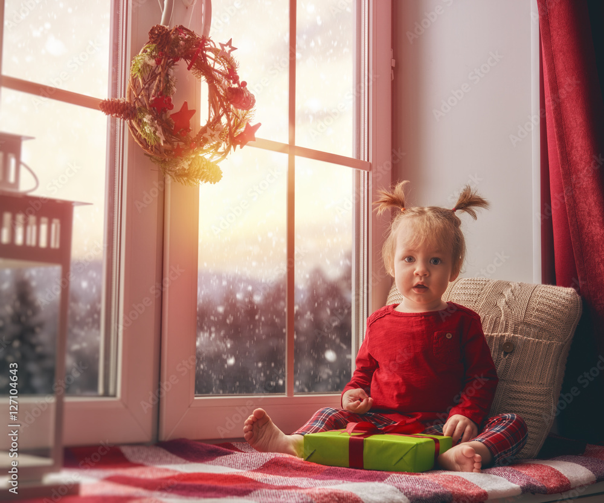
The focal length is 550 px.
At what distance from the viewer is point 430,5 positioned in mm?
1726

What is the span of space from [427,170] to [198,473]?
1133 mm

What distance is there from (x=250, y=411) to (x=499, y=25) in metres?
1.22

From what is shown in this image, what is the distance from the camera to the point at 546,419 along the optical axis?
1.15 meters

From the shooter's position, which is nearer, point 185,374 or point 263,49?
point 185,374

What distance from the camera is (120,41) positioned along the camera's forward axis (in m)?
1.15

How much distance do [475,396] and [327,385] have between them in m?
0.49

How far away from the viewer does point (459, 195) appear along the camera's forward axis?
1.48m

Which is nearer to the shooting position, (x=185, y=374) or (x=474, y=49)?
(x=185, y=374)

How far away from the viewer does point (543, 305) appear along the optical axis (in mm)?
1227

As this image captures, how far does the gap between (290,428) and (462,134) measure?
0.95 metres

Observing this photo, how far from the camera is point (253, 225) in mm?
1394

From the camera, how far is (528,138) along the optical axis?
144 cm

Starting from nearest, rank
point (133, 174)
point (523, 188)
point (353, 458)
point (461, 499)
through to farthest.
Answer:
point (461, 499) → point (353, 458) → point (133, 174) → point (523, 188)

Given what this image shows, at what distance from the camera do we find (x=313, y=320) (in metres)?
1.50

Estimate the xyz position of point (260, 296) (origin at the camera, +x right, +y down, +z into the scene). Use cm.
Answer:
(-10, 11, 139)

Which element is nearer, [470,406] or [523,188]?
[470,406]

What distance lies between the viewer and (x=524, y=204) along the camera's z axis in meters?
1.43

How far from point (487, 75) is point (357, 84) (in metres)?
0.38

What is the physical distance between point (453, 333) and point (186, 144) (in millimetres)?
693

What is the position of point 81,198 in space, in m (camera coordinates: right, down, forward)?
(-0.42, -0.10, 1.06)

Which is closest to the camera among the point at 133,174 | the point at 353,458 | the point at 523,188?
the point at 353,458

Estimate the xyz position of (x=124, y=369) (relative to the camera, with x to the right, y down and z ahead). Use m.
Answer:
(-0.36, 0.24, 1.12)
